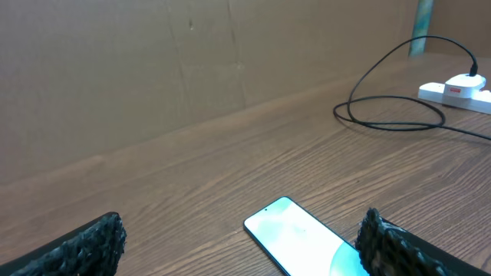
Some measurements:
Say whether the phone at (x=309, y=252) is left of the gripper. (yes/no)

no

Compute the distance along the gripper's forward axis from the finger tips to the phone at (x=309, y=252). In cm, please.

11.4 centimetres

